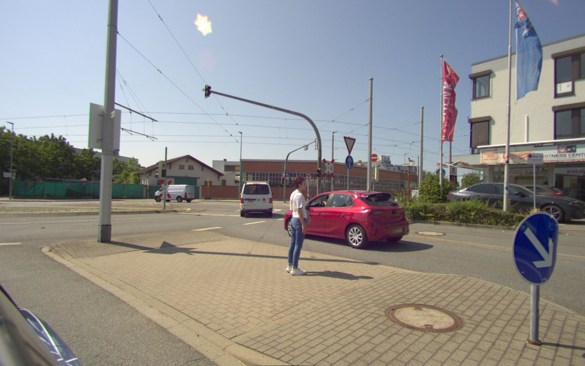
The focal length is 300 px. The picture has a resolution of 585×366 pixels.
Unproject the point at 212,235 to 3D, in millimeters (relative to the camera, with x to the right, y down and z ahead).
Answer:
(-2862, 1965, 11487)

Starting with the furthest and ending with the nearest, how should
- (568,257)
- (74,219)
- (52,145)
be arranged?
1. (52,145)
2. (74,219)
3. (568,257)

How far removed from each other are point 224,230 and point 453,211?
8.93 metres

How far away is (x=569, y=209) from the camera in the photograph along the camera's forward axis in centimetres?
1123

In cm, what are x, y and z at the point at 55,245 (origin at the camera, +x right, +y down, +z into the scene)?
(-651, 174, 854)

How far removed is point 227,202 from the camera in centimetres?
4256

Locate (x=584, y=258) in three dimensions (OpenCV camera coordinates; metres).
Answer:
(6.48, 1.63, 6.65)

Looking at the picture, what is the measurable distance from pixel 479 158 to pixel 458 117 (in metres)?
8.83

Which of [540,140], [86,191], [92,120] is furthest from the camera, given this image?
[86,191]

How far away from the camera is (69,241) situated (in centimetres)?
976

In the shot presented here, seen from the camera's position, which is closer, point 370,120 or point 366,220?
point 366,220

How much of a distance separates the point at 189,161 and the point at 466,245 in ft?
175

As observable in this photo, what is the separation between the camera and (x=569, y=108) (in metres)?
19.4

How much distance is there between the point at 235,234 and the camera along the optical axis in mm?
11394

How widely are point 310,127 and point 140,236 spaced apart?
12452mm

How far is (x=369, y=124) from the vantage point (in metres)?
18.8

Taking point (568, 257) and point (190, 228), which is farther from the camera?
point (190, 228)

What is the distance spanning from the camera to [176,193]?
113ft

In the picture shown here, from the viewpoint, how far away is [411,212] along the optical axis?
293 inches

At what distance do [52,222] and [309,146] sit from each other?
23.4 meters

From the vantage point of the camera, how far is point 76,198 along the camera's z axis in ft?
130

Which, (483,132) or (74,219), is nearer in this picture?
(74,219)

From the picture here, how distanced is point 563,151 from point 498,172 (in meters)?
7.55
